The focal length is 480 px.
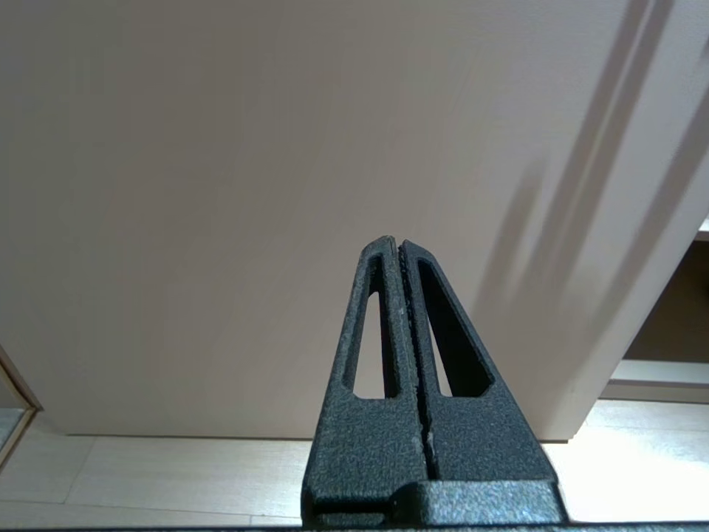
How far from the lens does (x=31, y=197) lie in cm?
54.9

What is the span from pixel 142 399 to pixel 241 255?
0.367 meters

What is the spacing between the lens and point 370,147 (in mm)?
514

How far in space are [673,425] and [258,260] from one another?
0.883 m

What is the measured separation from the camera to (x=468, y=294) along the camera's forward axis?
64.9 centimetres

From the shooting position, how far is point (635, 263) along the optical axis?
624 mm

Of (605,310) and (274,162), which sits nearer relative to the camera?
(274,162)

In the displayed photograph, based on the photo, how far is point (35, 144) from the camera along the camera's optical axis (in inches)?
19.95

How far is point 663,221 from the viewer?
583 mm

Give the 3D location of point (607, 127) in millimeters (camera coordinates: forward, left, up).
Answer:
(504, -265, 145)

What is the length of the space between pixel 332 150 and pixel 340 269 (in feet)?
0.542

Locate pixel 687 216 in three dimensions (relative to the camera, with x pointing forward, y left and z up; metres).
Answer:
(0.579, -0.402, 0.059)

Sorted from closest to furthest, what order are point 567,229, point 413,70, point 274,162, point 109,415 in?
point 413,70
point 274,162
point 567,229
point 109,415

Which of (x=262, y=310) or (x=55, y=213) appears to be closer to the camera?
(x=55, y=213)

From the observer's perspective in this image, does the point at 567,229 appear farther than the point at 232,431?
No

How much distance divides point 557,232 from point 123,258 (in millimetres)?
539

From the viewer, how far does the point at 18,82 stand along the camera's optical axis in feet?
1.532

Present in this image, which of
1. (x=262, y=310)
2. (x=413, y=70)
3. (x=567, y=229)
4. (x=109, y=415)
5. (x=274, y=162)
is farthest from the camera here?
(x=109, y=415)

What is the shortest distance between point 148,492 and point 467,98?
2.550 feet

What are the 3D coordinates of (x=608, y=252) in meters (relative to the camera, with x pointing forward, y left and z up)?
(0.611, -0.324, 0.017)

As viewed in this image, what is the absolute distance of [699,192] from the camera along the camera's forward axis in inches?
21.95

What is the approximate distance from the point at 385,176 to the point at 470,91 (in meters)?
0.123

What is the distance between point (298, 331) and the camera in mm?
691
